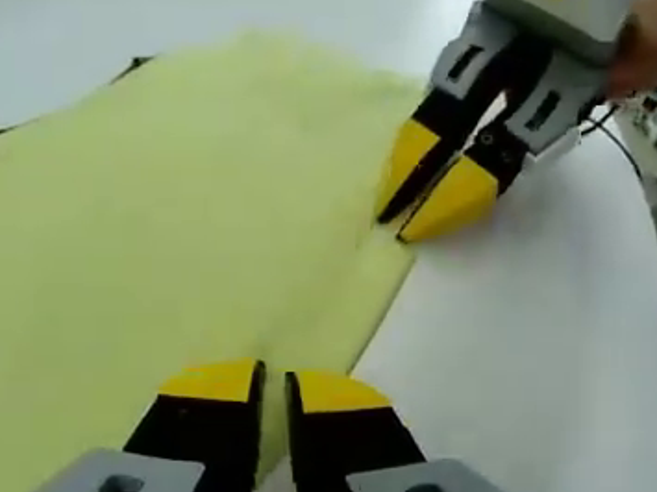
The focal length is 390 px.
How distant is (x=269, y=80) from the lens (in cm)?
24.9

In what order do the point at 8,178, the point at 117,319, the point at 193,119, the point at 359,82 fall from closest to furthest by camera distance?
1. the point at 117,319
2. the point at 8,178
3. the point at 193,119
4. the point at 359,82

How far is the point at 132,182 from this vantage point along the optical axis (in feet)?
0.55

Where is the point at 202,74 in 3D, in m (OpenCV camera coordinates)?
(-0.084, -0.115, 0.237)

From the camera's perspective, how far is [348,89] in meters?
0.27

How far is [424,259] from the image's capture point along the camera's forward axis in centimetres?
17.7

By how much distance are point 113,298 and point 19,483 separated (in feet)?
0.26

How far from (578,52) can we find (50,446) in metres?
0.27

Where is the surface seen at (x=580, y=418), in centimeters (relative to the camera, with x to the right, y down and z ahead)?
(11.3, 8.0, 13.6)

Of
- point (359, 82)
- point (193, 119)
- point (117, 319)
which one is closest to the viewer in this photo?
point (117, 319)

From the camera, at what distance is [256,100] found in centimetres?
22.9

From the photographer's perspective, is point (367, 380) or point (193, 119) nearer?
point (367, 380)

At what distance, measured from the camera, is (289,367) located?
0.13 metres

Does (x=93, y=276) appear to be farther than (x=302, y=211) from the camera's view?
No

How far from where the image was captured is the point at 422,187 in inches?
7.36

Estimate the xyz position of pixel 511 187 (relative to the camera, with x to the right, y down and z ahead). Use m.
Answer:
(0.117, -0.033, 0.229)

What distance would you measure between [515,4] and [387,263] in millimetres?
139

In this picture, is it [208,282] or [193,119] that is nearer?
[208,282]

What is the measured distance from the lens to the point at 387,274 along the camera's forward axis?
6.56 inches

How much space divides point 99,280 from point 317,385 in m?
0.09

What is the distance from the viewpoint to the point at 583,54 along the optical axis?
5.71 inches

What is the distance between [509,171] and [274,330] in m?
0.12

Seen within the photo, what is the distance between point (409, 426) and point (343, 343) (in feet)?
0.13
